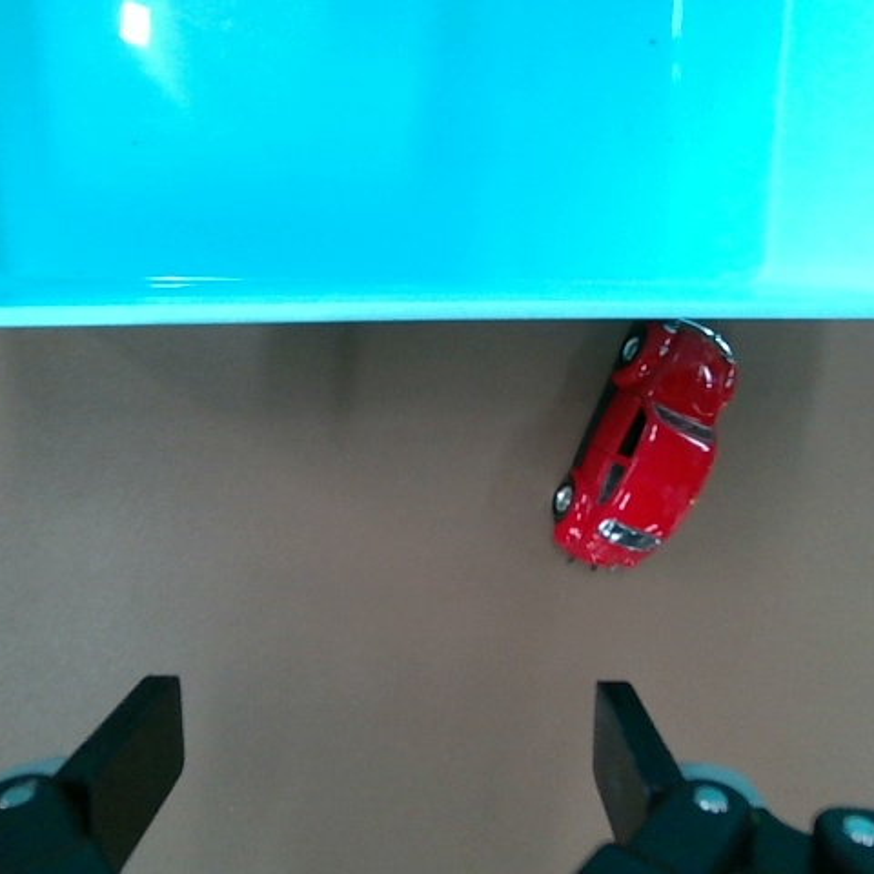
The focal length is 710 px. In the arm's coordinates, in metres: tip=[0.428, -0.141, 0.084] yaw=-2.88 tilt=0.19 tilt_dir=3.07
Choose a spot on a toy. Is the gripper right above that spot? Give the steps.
Toy: pixel (647, 470)
Spot straight below the gripper: (361, 558)
Gap right in the picture ≈ 0.102 m
Gap up in the picture ≈ 0.031 m
Picture right, in the arm's axes = (cos(yaw), sin(yaw)) = (cos(-2.88), sin(-2.88)) = (-0.966, -0.259)
Picture up, in the arm's axes = (-sin(yaw), cos(yaw)) = (0.259, -0.966)
Move = gap right × picture right + gap up × picture up = 0.102 × (-0.966, -0.259) + 0.031 × (0.259, -0.966) = (-0.091, -0.056) m
New position = tip + move = (0.428, -0.141) + (-0.091, -0.056) = (0.337, -0.197) m
Length of the move = √((-0.091)² + (-0.056)²) = 0.107 m
Lined up (within 0.02 m)? 0.107 ≥ 0.02, so no
